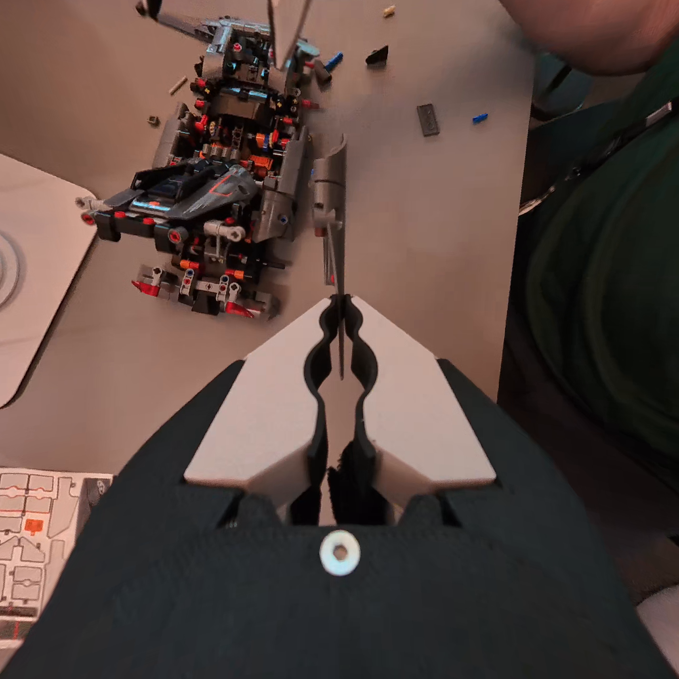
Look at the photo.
Which sits further from the lens, the spot at pixel (615, 470) or the spot at pixel (273, 357)? spot at pixel (615, 470)
Which sits further from the lens, the spot at pixel (143, 393) or the spot at pixel (272, 180)? spot at pixel (143, 393)
Which sits further from the lens, the spot at pixel (678, 552) or the spot at pixel (547, 48)? spot at pixel (678, 552)
